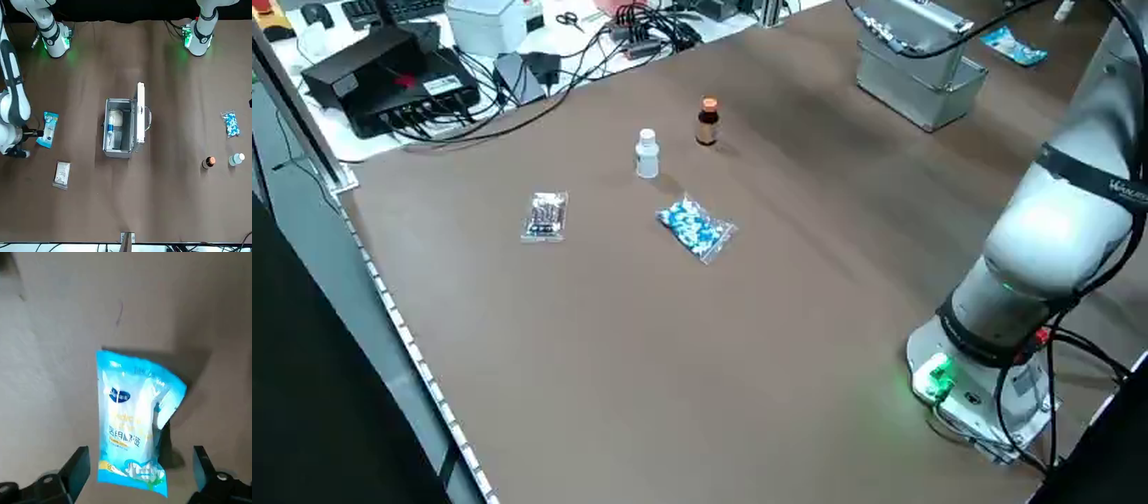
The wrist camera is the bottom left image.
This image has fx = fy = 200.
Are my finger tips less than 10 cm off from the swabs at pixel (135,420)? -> Yes.
